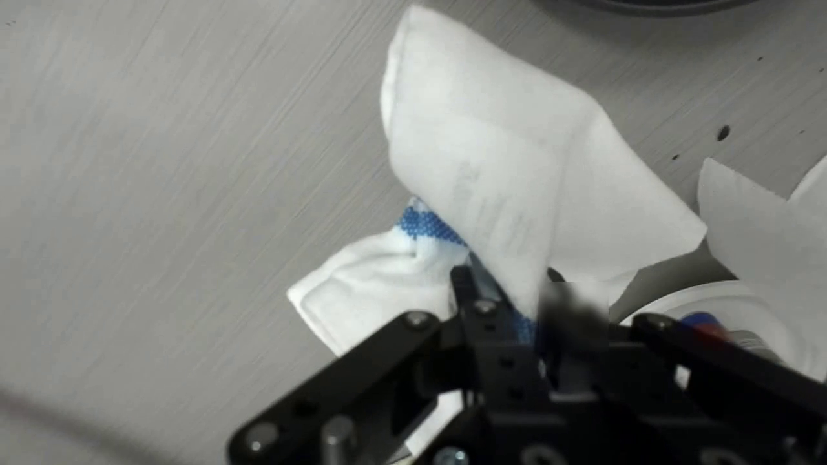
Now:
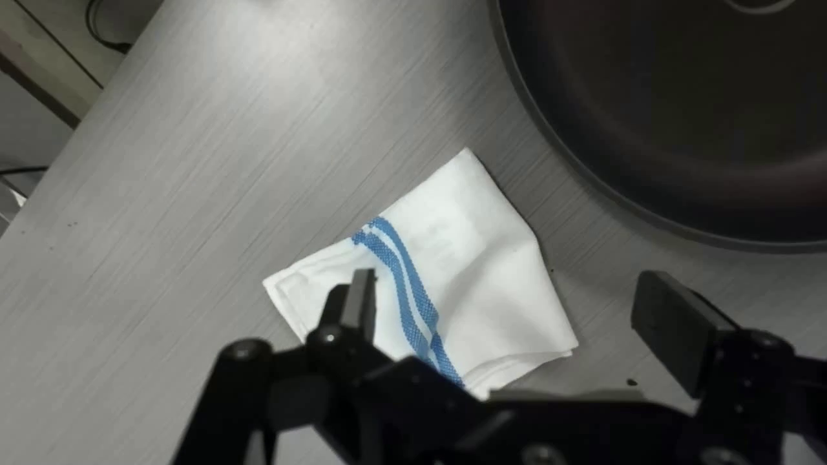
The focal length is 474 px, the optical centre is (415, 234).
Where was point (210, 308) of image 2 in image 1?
[158, 106]
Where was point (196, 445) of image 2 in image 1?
on the gripper
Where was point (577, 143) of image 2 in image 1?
out of view
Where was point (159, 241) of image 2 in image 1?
[94, 37]
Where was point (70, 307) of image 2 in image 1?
[21, 109]
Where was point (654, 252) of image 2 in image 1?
[568, 34]
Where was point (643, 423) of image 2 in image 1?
on the gripper
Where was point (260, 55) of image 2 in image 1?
out of view
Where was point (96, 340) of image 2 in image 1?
[54, 142]
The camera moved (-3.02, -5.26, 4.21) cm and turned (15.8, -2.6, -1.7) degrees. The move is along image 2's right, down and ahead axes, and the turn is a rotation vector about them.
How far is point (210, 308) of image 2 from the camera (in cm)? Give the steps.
Same point in image 1: (158, 106)
Lens distortion: small
Corrected for the turn = (158, 106) rotated by (-15.8, 2.6, 1.7) degrees = (196, 234)
Disparity in y = 234 − 308 = -74 px
Pixels from centre = 234 − 234 = 0 px
Depth = (focal length × move down − pixels from centre × move ahead) / disparity = (474 × (-5.26) − 0 × 4.21) / (-74) = (-2493.24 − 0) / (-74) = -2493.24 / (-74) = 33.7 cm
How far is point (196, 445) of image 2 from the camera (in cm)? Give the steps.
Same point in image 1: it moves with the camera, so can't triangulate
Estimated depth ≈ 8.0 cm
